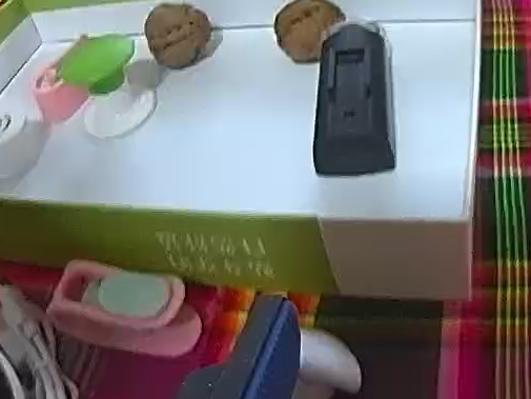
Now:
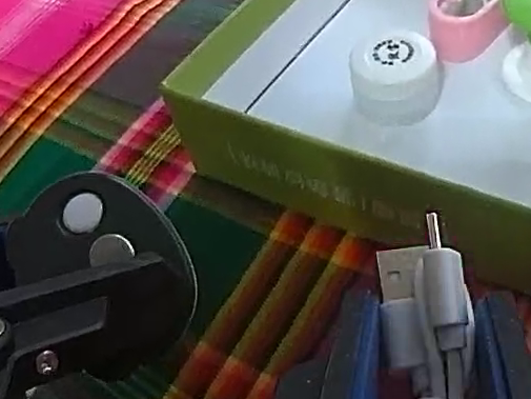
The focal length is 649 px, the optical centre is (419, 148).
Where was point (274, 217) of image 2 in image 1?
out of view
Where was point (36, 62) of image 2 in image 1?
out of view
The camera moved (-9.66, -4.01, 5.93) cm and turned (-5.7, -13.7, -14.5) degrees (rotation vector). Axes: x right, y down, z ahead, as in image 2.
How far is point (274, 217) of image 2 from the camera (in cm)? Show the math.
In image 1: out of view, so can't triangulate
Estimated depth ≈ 18.3 cm
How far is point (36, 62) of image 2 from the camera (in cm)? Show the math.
In image 1: out of view, so can't triangulate
Estimated depth ≈ 24.7 cm
